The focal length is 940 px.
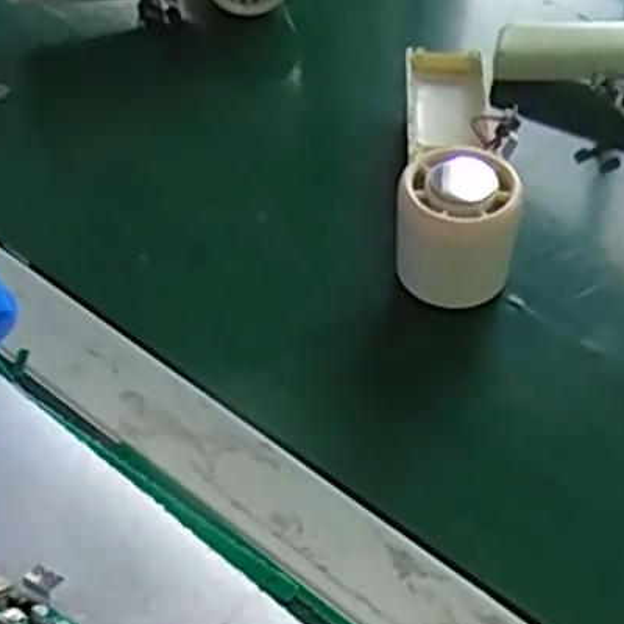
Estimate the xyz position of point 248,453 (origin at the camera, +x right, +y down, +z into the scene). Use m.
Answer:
(-0.027, 0.061, 0.400)

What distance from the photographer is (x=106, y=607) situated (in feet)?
1.05

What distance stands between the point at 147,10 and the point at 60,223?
22.0cm

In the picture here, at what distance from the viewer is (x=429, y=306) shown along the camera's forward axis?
45.4 cm

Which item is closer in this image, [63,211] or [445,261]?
[445,261]

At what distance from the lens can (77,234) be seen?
0.79m

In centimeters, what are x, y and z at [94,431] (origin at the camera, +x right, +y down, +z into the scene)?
(-9.3, 5.2, 41.0)

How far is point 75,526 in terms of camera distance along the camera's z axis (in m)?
0.34

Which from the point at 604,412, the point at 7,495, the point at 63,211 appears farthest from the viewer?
the point at 63,211

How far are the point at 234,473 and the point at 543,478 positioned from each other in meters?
0.13

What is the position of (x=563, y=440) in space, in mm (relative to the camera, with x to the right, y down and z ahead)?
(107, 55, 388)

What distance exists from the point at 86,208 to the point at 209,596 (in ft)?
1.63

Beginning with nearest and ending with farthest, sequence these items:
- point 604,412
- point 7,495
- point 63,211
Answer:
point 7,495, point 604,412, point 63,211

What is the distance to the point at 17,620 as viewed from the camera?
315 millimetres

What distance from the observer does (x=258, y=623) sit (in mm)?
311

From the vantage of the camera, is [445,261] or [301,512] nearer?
[301,512]

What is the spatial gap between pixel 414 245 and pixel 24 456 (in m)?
0.19

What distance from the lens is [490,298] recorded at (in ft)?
1.48

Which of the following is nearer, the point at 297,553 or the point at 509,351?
the point at 297,553

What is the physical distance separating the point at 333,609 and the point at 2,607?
0.12 metres

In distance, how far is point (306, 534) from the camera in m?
0.37

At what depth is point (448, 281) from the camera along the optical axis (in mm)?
440
